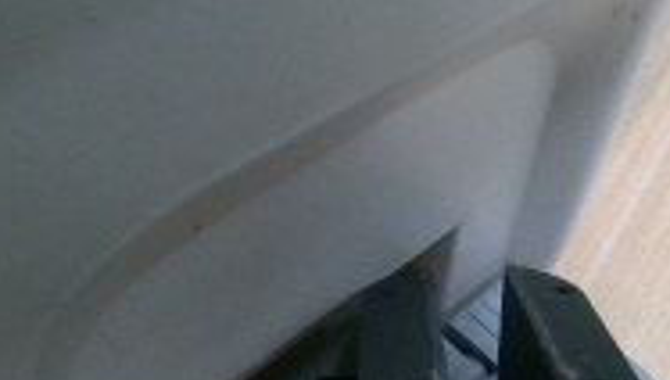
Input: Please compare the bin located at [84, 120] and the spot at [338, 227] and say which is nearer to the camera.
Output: The bin located at [84, 120]
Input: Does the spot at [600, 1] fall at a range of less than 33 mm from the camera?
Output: No
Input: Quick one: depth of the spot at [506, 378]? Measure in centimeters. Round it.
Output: 10 cm
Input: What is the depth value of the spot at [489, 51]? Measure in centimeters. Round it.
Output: 7 cm
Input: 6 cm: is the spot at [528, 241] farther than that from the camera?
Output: Yes
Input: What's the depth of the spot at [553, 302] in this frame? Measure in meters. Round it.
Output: 0.09 m
